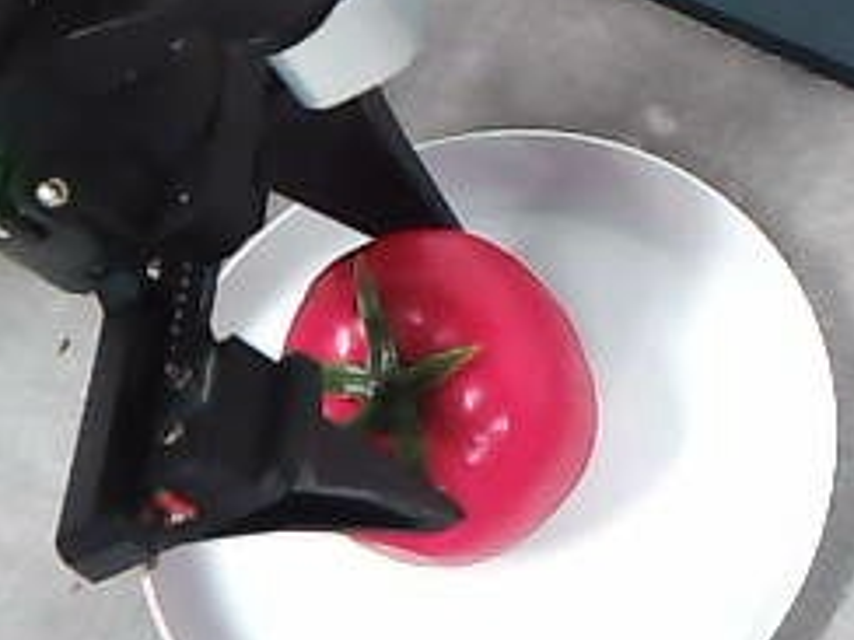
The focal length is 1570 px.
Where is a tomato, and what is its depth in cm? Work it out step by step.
Pixel: (481, 396)
Edges: (393, 234), (508, 546)
Size in pixels = sqrt((508 - 393)^2 + (546 - 234)^2) = 333 px
True size: about 8.0 cm
Depth = focal length * true size / size in pixels = 1570 * 8.0 / 333 = 37.7 cm
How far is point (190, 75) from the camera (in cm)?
28.8
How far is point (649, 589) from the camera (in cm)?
38.9
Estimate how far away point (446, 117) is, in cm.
47.3
